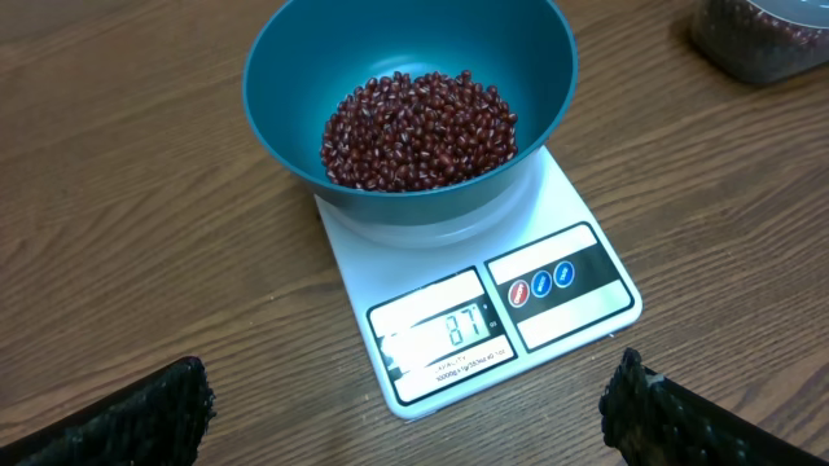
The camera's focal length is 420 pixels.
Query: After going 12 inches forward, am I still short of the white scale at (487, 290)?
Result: no
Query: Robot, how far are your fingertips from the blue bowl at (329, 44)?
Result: 9.2 inches, roughly.
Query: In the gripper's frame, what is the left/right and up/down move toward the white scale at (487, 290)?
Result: It's 1.6 inches to the right and 2.4 inches down.
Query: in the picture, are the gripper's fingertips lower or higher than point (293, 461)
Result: The gripper's fingertips are higher in the picture.
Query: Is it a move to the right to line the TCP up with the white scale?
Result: yes
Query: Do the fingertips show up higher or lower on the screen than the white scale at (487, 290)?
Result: The fingertips are lower in the picture.
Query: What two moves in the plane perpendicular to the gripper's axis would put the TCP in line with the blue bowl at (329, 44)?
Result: The alignment correction needed for the blue bowl at (329, 44) in the gripper frame is 2.1 inches to the left and 2.5 inches up.
